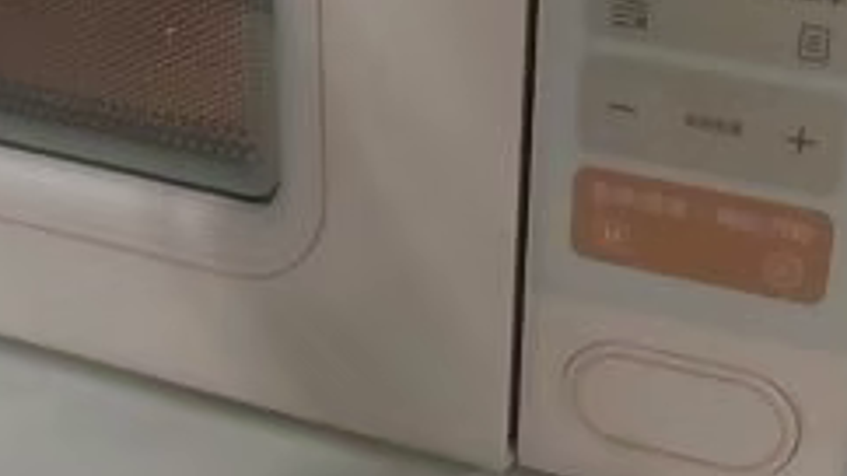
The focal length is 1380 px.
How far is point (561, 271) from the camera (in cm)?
31.7
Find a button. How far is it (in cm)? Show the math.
Position in the image: (656, 404)
Edges: (567, 382), (796, 434)
Size in the image = √((796 − 567)² + (434 − 382)²) = 235 px
Real size ≈ 5.5 cm
Distance from the camera = focal length × real size ÷ size in the image = 1380 × 5.5 ÷ 235 = 32.3 cm
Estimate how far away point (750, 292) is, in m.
0.304
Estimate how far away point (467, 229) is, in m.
0.321
